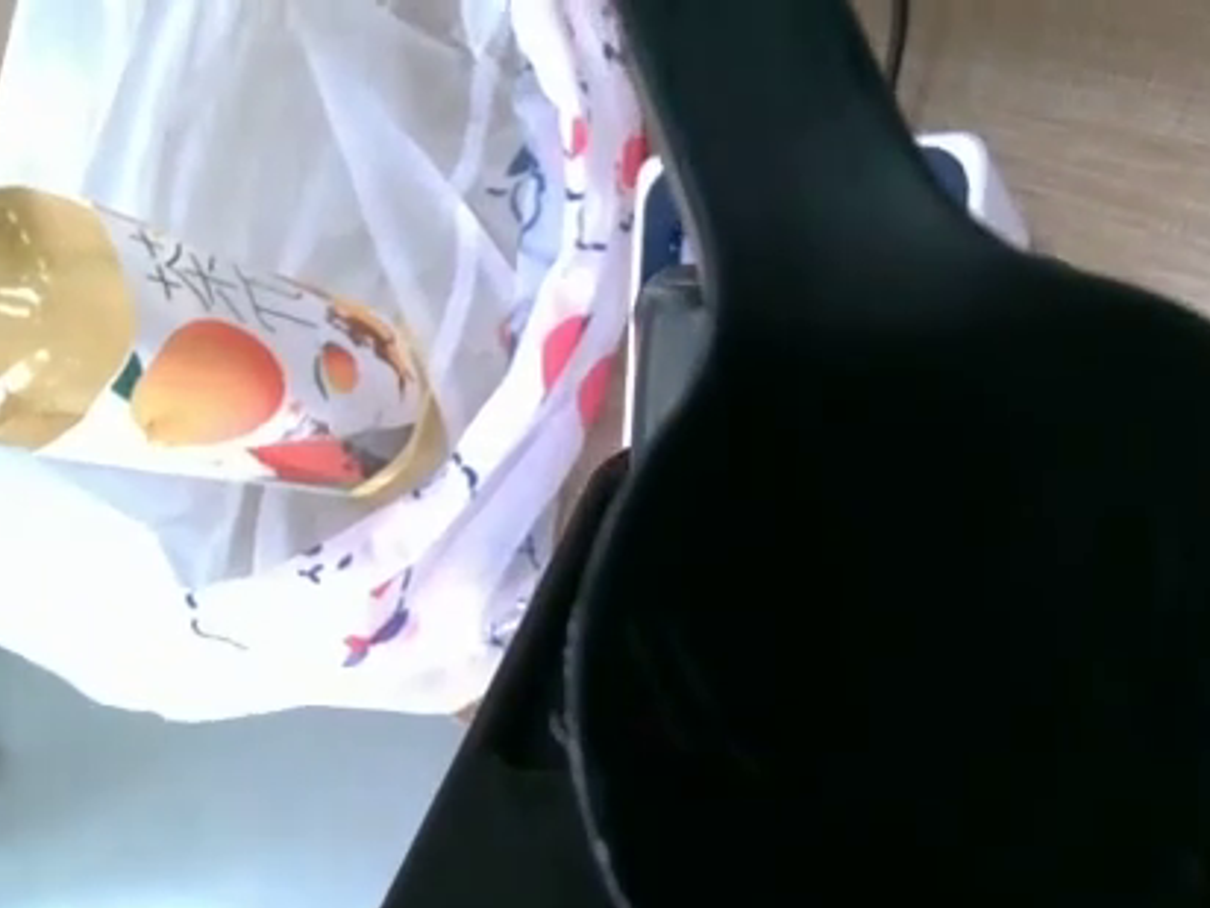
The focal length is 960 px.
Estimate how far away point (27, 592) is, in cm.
32.6
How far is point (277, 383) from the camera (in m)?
0.29
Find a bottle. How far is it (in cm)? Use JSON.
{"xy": [98, 348], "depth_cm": 24.3}
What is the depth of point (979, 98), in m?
0.28
